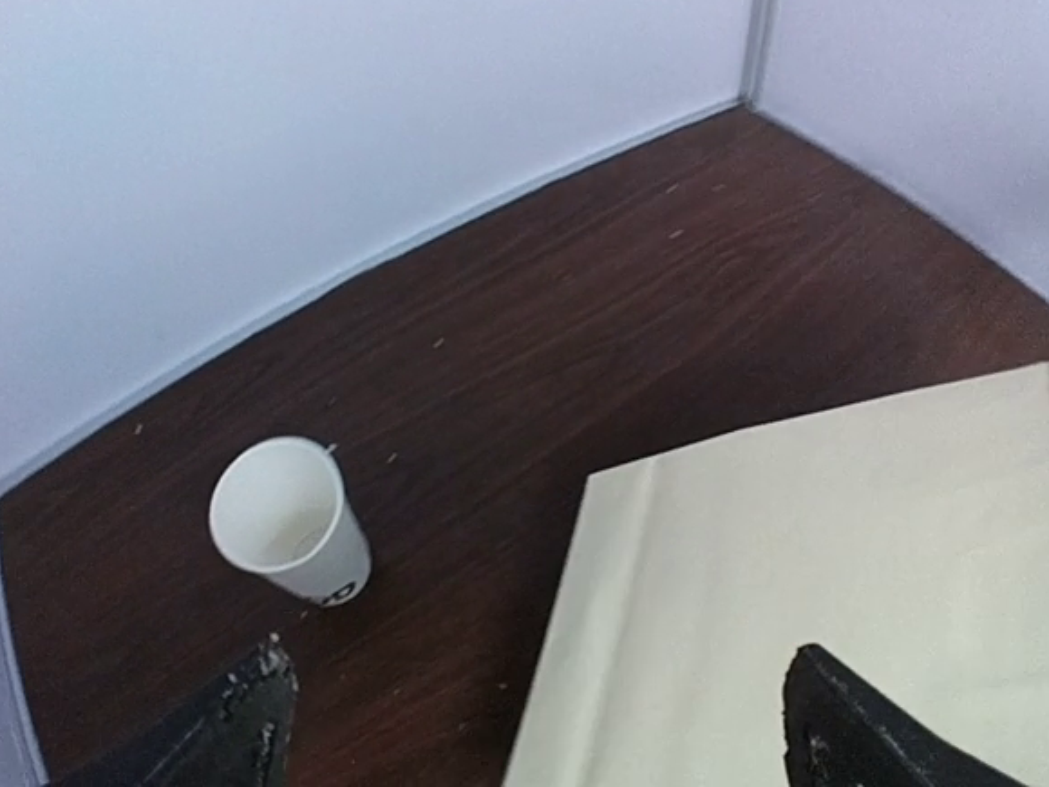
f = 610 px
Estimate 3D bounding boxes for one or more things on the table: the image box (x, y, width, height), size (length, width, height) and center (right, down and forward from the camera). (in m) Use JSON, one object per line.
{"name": "white paper cup", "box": [208, 436, 163, 170], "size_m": [0.088, 0.088, 0.108], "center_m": [-0.148, 0.099, 0.383]}

